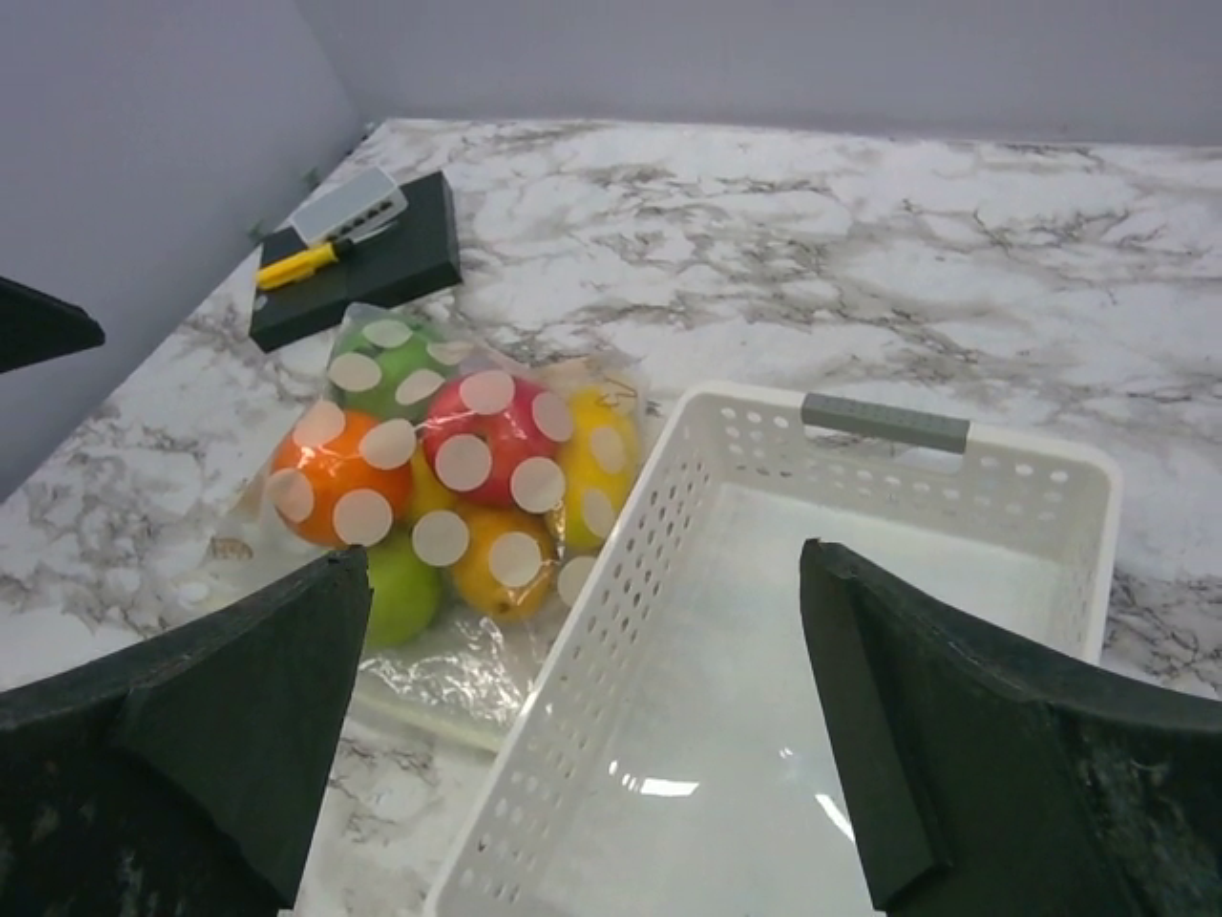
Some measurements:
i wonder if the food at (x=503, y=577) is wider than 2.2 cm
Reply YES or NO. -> YES
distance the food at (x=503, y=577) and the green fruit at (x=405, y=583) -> 5.9 cm
